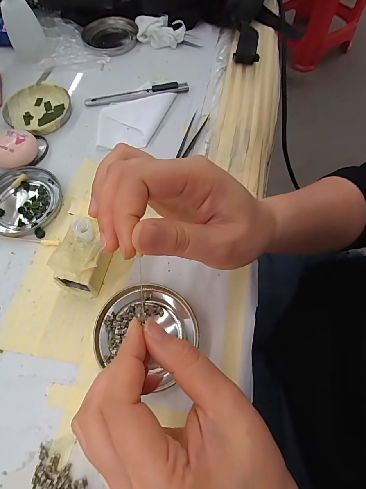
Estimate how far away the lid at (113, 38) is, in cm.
39.8
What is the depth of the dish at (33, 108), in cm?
34.2
